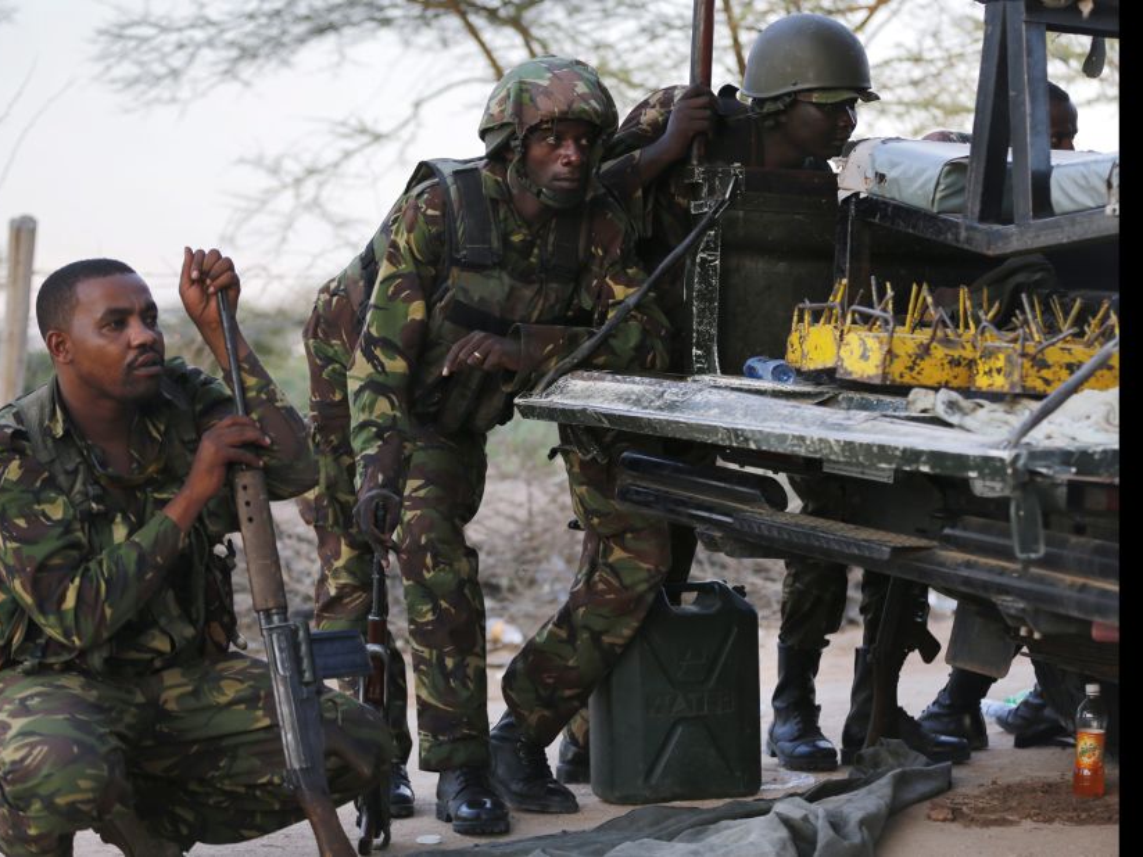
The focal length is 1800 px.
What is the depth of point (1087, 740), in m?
4.809
